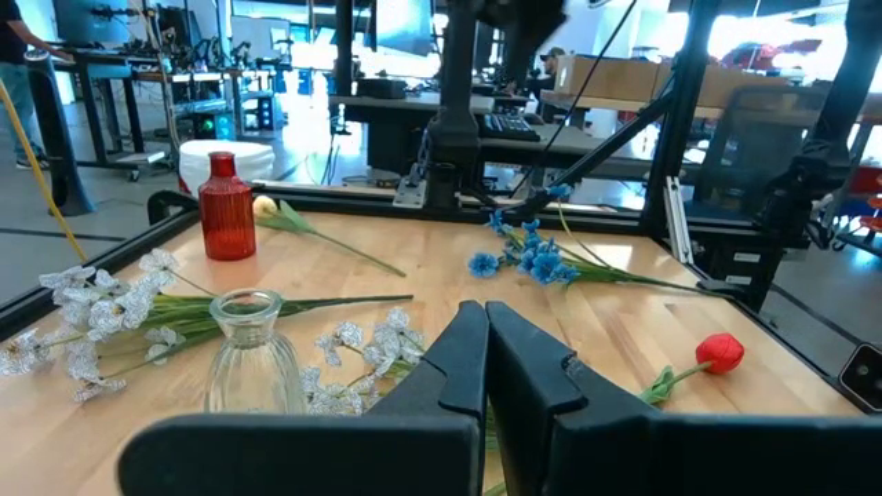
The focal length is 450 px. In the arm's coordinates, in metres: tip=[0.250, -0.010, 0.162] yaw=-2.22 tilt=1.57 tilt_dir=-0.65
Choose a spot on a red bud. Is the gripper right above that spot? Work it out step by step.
Red bud: at (721, 350)
Where the gripper would land: below the picture
Offset right in the picture ≈ 0.248 m
Offset up in the picture ≈ 0.246 m
Picture right, in the arm's axes = (cos(yaw), sin(yaw)) = (cos(-2.22), sin(-2.22)) = (-0.605, -0.797)
Picture up, in the arm's axes = (-sin(yaw), cos(yaw)) = (0.797, -0.605)
Move = offset right * picture right + offset up * picture up = 0.248 * (-0.605, -0.797) + 0.246 * (0.797, -0.605) = (0.046, -0.346) m
New position = tip + move = (0.250, -0.010) + (0.046, -0.346) = (0.296, -0.356) m
Length of the move = sqrt(0.046^2 + (-0.346)^2) = 0.349 m
Lined up (within 0.02 m)? 0.349 >= 0.02, so no
